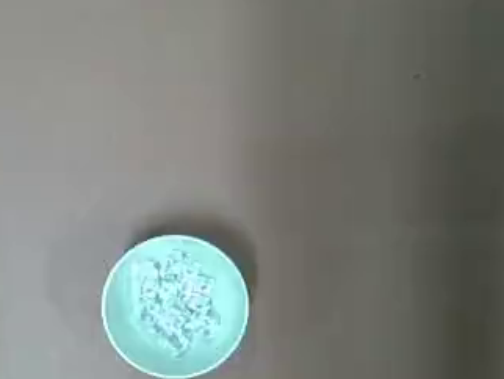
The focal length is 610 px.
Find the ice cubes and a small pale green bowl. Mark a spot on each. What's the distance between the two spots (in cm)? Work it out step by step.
Ice cubes: at (180, 303), depth ≈ 59.6 cm
Small pale green bowl: at (111, 331), depth ≈ 56.9 cm
Difference across the image ≈ 6.9 cm
Depth difference = 59.6 − 56.9 = 2.7 cm
Straight-line distance = √(difference across the image² + depth difference²) = √(6.9² + 2.7²) = 7.4 cm
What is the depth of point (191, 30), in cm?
58.0
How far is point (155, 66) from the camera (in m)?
0.584
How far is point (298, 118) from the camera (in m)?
0.588
